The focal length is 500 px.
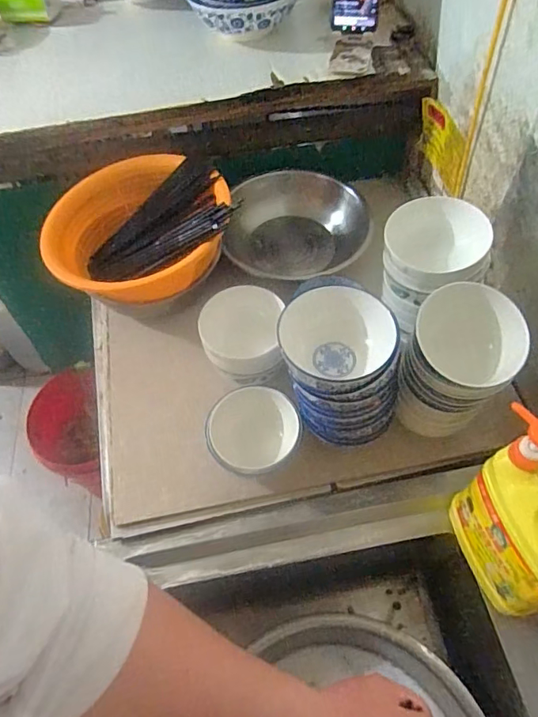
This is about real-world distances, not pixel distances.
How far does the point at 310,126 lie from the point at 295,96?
0.076m

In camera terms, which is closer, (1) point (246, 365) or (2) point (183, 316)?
(1) point (246, 365)

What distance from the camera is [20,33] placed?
0.995 metres

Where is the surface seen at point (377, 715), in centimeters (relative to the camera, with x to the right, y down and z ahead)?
(8.0, 26.2, 37.2)

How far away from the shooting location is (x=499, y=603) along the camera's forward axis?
59.2 centimetres

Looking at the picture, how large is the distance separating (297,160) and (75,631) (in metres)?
0.888

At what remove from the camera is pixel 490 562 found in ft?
1.893

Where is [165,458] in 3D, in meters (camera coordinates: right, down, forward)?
(-0.144, 0.139, 0.697)

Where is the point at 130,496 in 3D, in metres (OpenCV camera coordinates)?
(-0.186, 0.184, 0.674)

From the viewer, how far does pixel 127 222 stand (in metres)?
0.834

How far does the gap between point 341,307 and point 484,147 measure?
1.253 ft

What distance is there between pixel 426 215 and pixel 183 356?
407 mm

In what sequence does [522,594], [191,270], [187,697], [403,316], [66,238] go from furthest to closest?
[66,238] > [191,270] > [403,316] > [522,594] > [187,697]

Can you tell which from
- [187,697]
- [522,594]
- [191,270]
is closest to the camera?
[187,697]

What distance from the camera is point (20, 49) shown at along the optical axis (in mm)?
960

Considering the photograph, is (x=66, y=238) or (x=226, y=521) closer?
(x=226, y=521)

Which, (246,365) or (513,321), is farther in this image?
(246,365)

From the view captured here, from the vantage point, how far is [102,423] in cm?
76.4

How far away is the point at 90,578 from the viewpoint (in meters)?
0.324

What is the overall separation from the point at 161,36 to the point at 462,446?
92.5 centimetres

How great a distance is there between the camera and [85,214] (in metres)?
0.819

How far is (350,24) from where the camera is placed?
809mm
